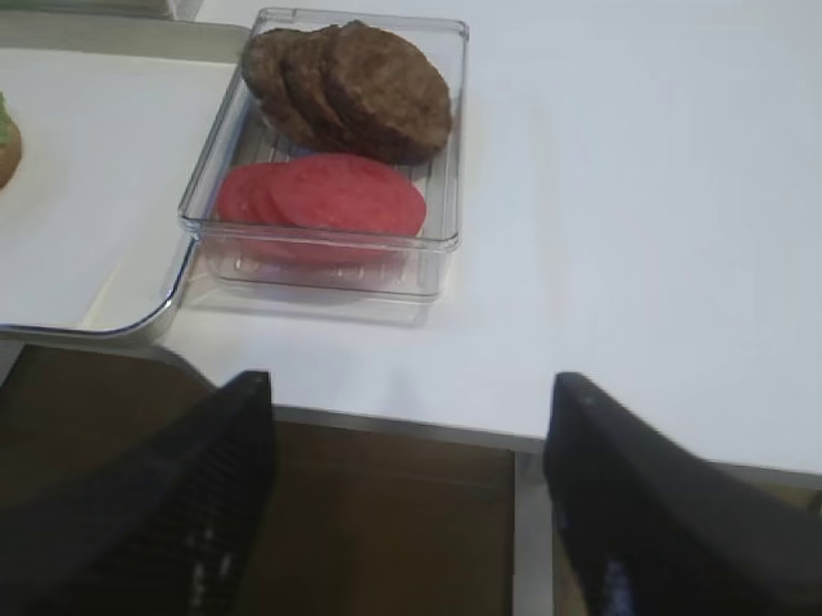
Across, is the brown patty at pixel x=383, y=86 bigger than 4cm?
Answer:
Yes
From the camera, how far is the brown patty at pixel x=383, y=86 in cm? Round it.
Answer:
36cm
